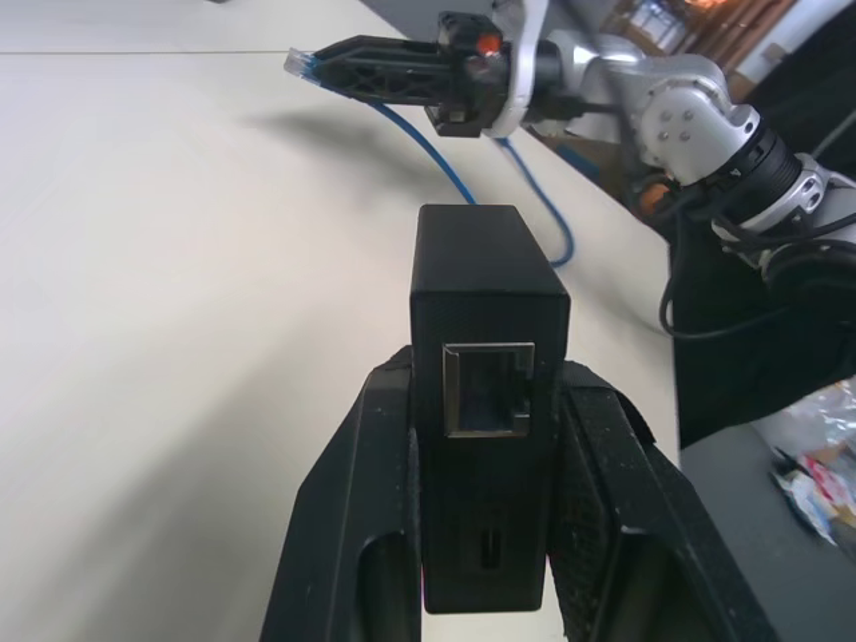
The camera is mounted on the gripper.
**How much is the width of the box at pixel (486, 348)? Round it.**
Just about 2 cm.

**What is the maximum extent of the box at pixel (486, 348)? Round it.**
I make the box at pixel (486, 348) about 7 cm.

**The box at pixel (486, 348) — depth? Round it.**
It's roughly 7 cm from the lens.

